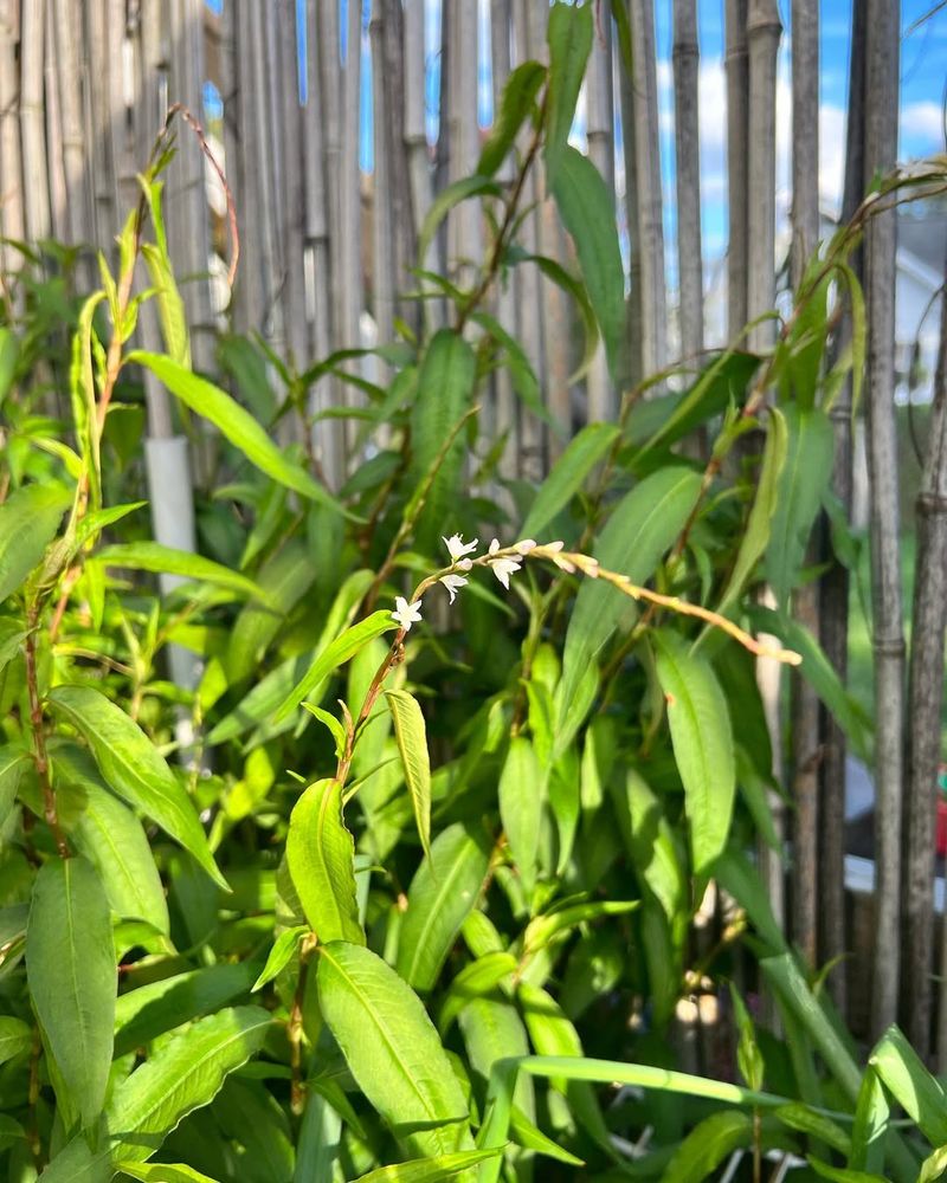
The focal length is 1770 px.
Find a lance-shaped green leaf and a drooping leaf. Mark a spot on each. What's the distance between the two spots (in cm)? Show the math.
Lance-shaped green leaf: pixel (73, 978), depth: about 63.7 cm
Drooping leaf: pixel (630, 557), depth: about 76.2 cm
Difference in the image plane: about 26.2 cm
Depth difference = 76.2 - 63.7 = 12.5 cm
Total distance = sqrt(difference in the image plane^2 + depth difference^2) = sqrt(26.2^2 + 12.5^2) = 29.0 cm
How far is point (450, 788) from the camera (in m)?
0.813
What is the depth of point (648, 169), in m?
0.886
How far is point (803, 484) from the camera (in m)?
0.765
